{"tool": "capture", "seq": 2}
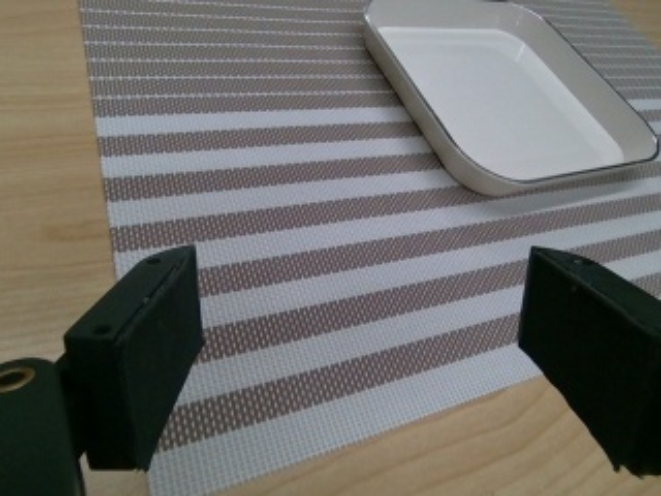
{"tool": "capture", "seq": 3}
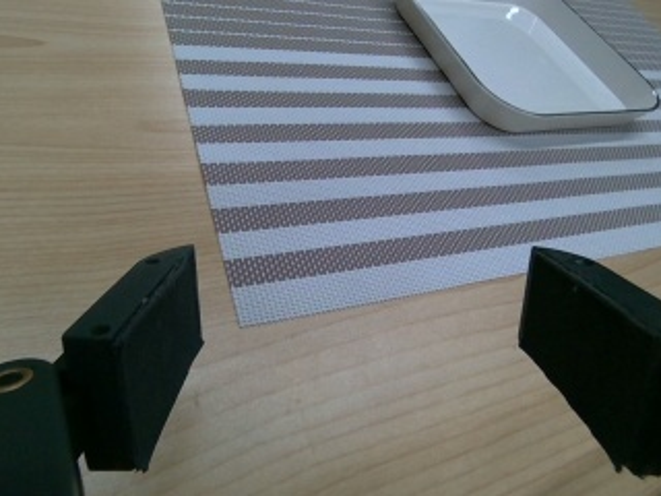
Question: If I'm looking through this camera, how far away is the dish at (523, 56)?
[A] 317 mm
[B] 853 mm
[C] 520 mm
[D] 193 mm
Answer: [A]

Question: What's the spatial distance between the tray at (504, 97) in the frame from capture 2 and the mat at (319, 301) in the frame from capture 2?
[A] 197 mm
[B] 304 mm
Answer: [A]

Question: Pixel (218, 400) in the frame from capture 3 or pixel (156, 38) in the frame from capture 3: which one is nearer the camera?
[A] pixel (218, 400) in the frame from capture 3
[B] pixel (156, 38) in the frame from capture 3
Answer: [A]

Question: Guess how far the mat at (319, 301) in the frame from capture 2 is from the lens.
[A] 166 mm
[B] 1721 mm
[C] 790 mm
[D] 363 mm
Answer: [A]

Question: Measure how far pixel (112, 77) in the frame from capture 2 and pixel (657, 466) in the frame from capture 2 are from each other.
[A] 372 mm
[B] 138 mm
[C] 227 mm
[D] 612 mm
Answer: [C]

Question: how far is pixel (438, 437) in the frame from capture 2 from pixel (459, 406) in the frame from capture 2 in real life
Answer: 15 mm

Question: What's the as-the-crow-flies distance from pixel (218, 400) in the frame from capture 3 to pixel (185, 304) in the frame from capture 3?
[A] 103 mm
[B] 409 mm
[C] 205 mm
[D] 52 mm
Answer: [D]

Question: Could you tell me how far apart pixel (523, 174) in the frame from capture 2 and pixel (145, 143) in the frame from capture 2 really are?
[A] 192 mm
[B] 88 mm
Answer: [A]

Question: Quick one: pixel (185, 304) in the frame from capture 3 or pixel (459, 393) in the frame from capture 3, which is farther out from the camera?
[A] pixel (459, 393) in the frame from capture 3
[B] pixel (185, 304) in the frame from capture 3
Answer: [A]

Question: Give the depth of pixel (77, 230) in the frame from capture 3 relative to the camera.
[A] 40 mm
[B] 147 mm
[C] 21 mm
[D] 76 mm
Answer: [B]

